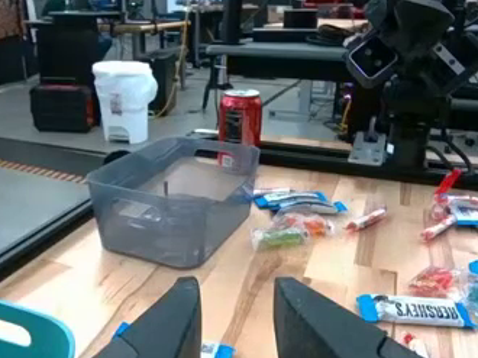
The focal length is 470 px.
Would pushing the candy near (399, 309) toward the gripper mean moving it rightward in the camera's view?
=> no
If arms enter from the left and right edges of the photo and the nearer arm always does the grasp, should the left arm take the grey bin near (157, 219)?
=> yes
